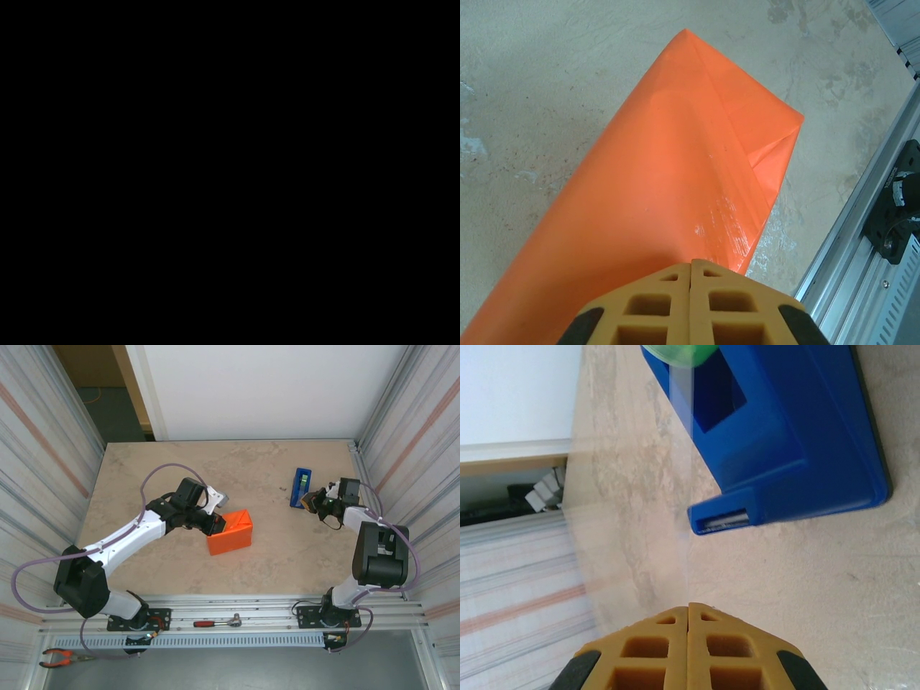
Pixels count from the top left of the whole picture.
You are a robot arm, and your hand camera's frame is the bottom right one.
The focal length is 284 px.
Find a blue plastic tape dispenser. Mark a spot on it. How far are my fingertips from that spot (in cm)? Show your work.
Where the fingertips would meet: pixel (690, 618), depth ≈ 9.4 cm
Blue plastic tape dispenser: pixel (798, 438), depth ≈ 9.5 cm
Ahead = object depth - fingertip depth = 9.5 - 9.4 = 0.1 cm
Right of the fingertips ≈ 3.7 cm
Down from the fingertips ≈ -6.0 cm
Distance = √(ahead² + right² + down²) = √(0.1² + 3.7² + (-6.0)²) = 7.0 cm
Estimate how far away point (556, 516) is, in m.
0.92
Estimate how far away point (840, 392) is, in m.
0.10
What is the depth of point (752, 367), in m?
0.09
